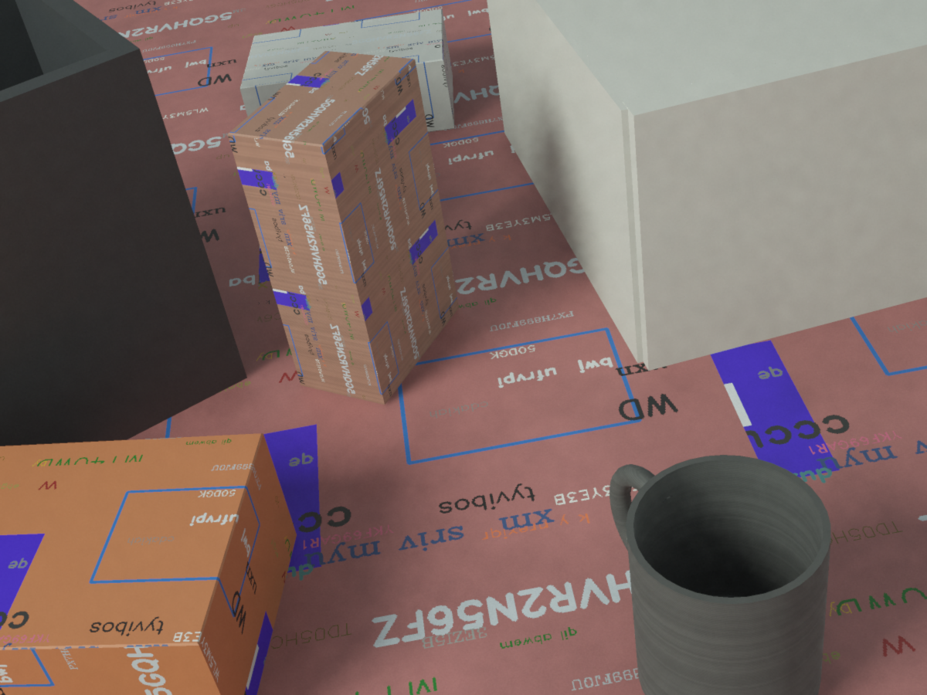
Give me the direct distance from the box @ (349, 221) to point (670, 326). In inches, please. ~7.5in
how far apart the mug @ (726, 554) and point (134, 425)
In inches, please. ~14.2in
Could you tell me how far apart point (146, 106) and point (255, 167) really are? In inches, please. ~2.5in
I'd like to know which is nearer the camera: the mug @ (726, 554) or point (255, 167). the mug @ (726, 554)
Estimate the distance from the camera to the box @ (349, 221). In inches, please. ~25.2in
